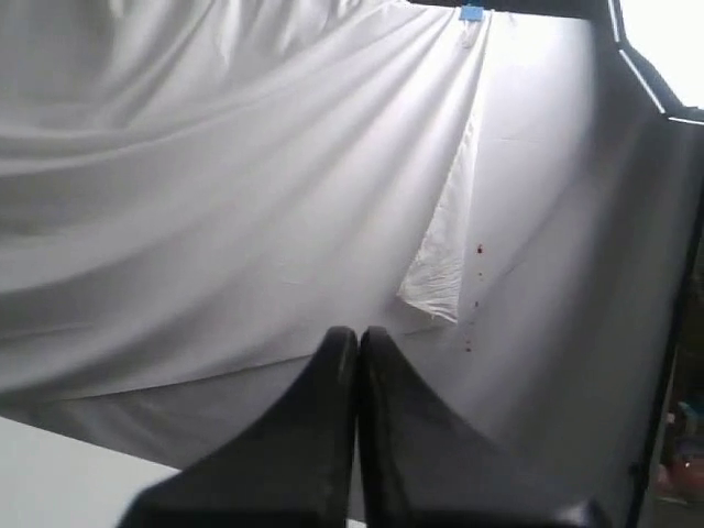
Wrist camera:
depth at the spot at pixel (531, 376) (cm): 133
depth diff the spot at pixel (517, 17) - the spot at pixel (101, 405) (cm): -24
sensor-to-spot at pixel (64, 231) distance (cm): 144
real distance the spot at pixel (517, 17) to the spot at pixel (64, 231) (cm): 126
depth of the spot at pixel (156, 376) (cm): 147
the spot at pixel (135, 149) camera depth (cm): 140
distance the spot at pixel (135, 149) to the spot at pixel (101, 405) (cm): 71
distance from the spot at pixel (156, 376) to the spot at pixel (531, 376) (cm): 97
